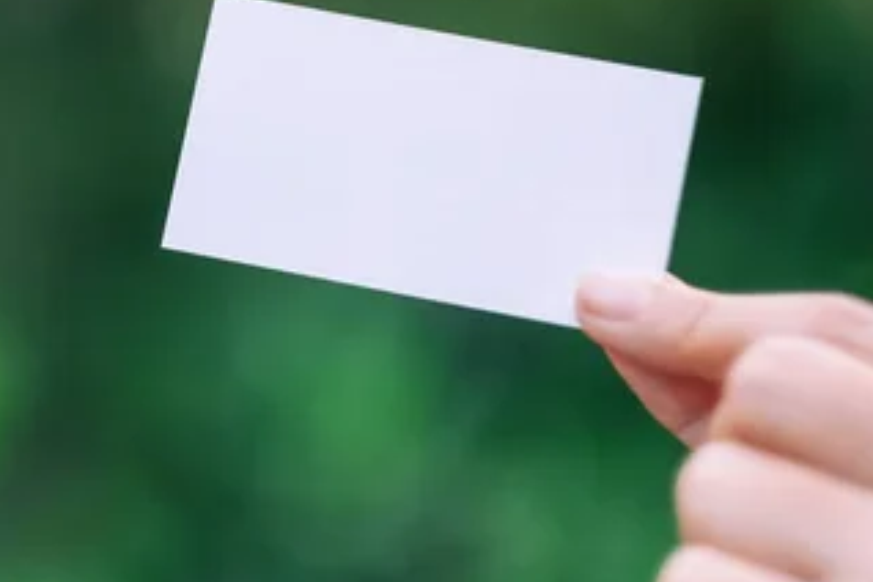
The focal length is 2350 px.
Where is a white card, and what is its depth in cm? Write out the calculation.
Pixel: (424, 157)
Opposite edges: (188, 135), (682, 190)
Apparent span = sqrt((682 - 188)^2 + (190 - 135)^2) = 497 px
Physical span ≈ 9.0 cm
Depth = focal length * physical span / apparent span = 2350 * 9.0 / 497 = 42.6 cm
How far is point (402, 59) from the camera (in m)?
0.435
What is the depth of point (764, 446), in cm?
35.6
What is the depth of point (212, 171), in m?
0.431
